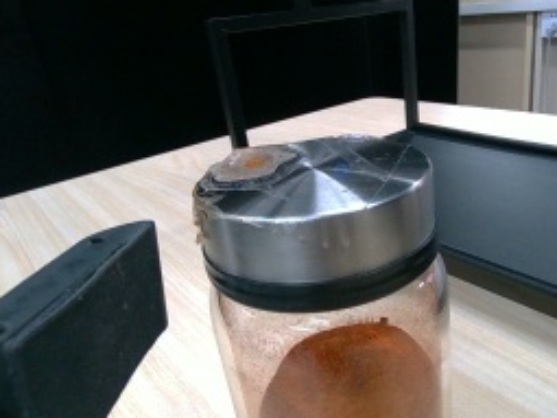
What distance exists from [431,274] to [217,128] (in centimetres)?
154.1

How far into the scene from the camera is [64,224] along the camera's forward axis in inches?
17.05

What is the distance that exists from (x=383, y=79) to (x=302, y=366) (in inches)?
61.70

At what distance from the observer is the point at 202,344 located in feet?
0.798

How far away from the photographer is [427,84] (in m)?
1.370

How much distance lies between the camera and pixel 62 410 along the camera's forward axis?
0.070 metres

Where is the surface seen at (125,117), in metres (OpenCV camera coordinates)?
(-0.431, -0.264, 1.431)

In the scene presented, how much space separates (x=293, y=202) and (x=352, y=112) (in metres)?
0.615

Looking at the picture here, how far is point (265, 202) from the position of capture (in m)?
0.094

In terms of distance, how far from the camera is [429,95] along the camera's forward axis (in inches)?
54.74

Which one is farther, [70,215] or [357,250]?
[70,215]

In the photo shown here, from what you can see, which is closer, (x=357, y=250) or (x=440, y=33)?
(x=357, y=250)

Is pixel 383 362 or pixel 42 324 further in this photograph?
pixel 383 362

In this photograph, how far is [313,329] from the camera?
9.3 cm

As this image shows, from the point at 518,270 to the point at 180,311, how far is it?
18.8 cm

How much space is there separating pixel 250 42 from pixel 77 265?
5.115ft

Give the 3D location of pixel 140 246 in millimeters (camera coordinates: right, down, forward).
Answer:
(-25, 7, 91)

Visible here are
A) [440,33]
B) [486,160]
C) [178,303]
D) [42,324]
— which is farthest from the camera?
[440,33]

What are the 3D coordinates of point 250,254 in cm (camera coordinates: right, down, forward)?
(-0.5, 0.9, 9.2)

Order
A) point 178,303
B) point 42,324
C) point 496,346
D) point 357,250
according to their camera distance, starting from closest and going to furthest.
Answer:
point 42,324
point 357,250
point 496,346
point 178,303

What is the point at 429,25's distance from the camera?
51.34 inches

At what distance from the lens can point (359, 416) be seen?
0.099 m

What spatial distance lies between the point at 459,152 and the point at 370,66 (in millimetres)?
1198
